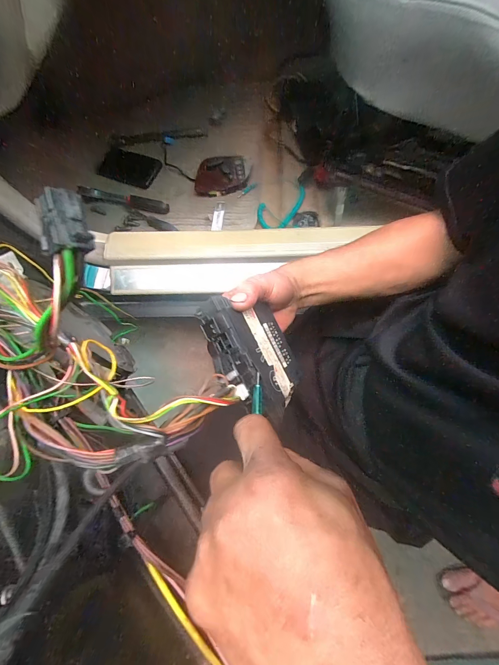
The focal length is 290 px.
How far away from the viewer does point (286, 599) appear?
11.5 cm

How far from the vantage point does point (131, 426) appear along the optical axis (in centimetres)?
17.1

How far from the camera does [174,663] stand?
0.176 metres

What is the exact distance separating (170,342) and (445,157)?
721 mm

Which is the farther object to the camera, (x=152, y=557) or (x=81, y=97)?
(x=81, y=97)

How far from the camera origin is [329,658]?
0.106 metres

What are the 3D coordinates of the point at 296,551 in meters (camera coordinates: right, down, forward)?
(0.020, 0.092, 0.120)

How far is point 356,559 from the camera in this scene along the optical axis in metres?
0.121

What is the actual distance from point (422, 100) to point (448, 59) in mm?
46

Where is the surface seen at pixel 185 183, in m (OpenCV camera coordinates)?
(-0.150, -0.348, 0.667)

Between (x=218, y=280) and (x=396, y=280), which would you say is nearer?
(x=396, y=280)

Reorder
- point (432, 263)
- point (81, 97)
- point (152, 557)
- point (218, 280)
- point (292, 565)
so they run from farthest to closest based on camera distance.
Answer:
point (81, 97) > point (218, 280) > point (432, 263) > point (152, 557) > point (292, 565)

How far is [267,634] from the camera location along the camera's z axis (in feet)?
0.380

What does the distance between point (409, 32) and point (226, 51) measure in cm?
38.5

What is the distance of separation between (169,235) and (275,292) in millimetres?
306

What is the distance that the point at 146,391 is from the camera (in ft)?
2.447

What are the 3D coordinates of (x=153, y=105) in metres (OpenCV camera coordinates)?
(-0.214, -0.506, 0.636)

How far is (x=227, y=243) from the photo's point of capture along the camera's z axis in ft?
1.656

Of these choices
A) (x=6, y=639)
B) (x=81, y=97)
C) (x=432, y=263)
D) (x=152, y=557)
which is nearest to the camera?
(x=6, y=639)

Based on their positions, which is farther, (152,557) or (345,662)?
(152,557)

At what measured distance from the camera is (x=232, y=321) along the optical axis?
253 millimetres

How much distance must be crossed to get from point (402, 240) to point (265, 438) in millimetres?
302

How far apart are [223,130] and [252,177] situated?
166 millimetres
